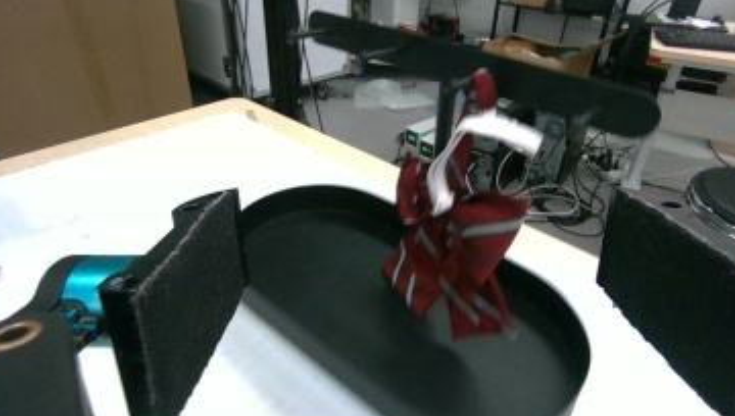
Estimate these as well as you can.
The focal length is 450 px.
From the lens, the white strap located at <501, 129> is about 23 cm away.
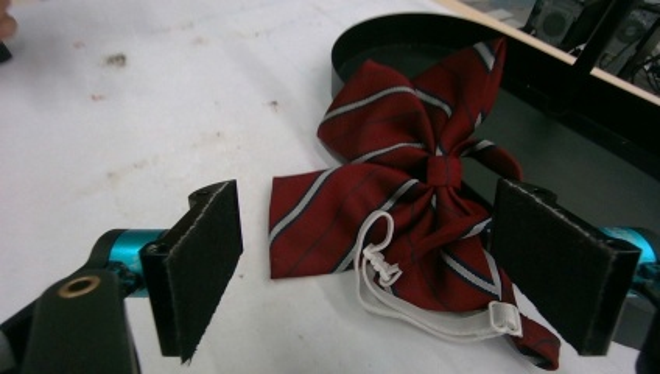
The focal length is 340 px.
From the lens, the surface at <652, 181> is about 21 cm away.
